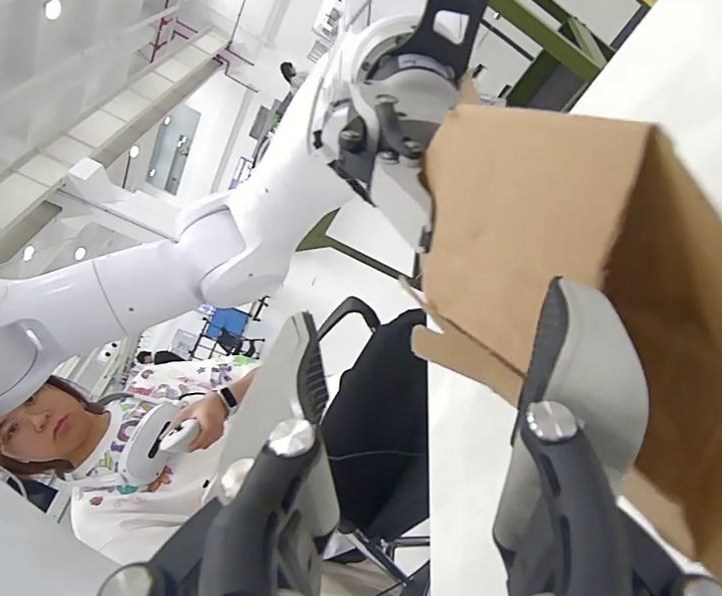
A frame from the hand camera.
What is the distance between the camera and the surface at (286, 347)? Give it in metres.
0.103m

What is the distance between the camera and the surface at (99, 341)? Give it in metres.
0.557m

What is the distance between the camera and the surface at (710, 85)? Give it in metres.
0.330m

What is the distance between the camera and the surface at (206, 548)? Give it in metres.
0.074m

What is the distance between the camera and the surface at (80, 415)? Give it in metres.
0.924m

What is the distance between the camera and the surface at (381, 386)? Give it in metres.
0.764m

